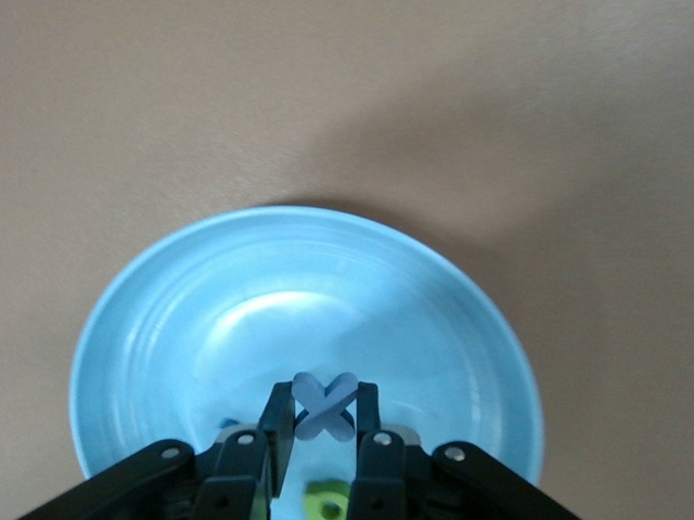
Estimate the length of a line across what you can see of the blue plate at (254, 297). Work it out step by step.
Actual size ≈ 17.6 cm
Edge pixels: (79, 340), (520, 345)
Apparent size = √((520 − 79)² + (345 − 340)²) = 441 px
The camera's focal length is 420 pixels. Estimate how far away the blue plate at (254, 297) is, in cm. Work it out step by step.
Distance = focal length × actual size ÷ apparent size = 420 × 17.6 ÷ 441 = 16.8 cm
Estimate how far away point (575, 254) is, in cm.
17.5
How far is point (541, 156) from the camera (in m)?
0.168
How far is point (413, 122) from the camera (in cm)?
17.0
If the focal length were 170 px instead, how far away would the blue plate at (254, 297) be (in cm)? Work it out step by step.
Distance = focal length × actual size ÷ apparent size = 170 × 17.6 ÷ 441 = 6.8 cm
